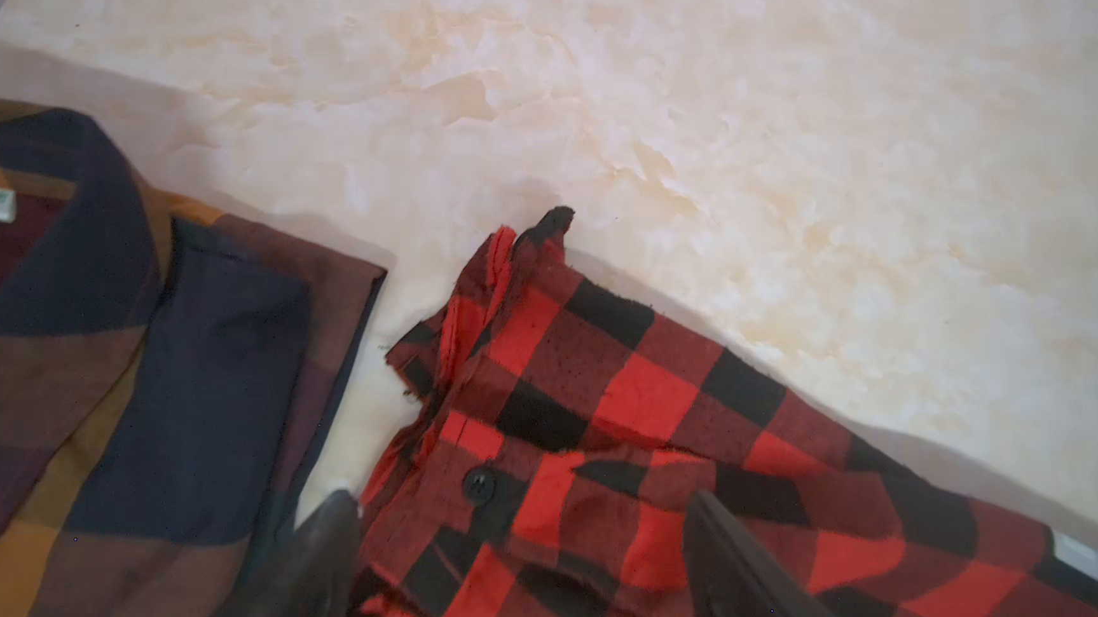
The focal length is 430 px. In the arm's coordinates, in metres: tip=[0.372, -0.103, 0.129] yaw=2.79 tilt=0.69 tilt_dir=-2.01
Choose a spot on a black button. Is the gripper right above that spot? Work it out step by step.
Black button: at (479, 480)
Going straight down, the gripper lands at: (497, 450)
Offset right in the picture ≈ -0.008 m
Offset up in the picture ≈ -0.011 m
Picture right, in the arm's axes = (cos(yaw), sin(yaw)) = (cos(2.79), sin(2.79)) = (-0.939, 0.344)
Picture up, in the arm's axes = (-sin(yaw), cos(yaw)) = (-0.344, -0.939)
Move = offset right × picture right + offset up × picture up = -0.008 × (-0.939, 0.344) + (-0.011) × (-0.344, -0.939) = (0.011, 0.008) m
Goal = tip + move = (0.372, -0.103) + (0.011, 0.008) = (0.383, -0.095) m
Length of the move = √(0.011² + 0.008²) = 0.014 m
Lined up (within 0.02 m)? 0.014 < 0.02, so yes
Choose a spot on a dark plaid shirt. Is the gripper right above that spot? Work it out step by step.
Dark plaid shirt: at (589, 413)
Going straight down, the gripper lands at: (497, 450)
Offset right in the picture ≈ 0.043 m
Offset up in the picture ≈ 0.013 m
Picture right, in the arm's axes = (cos(yaw), sin(yaw)) = (cos(2.79), sin(2.79)) = (-0.939, 0.344)
Picture up, in the arm's axes = (-sin(yaw), cos(yaw)) = (-0.344, -0.939)
Move = offset right × picture right + offset up × picture up = 0.043 × (-0.939, 0.344) + 0.013 × (-0.344, -0.939) = (-0.045, 0.003) m
Goal = tip + move = (0.372, -0.103) + (-0.045, 0.003) = (0.327, -0.100) m
Length of the move = √((-0.045)² + 0.003²) = 0.045 m
Lined up (within 0.02 m)? 0.045 ≥ 0.02, so no
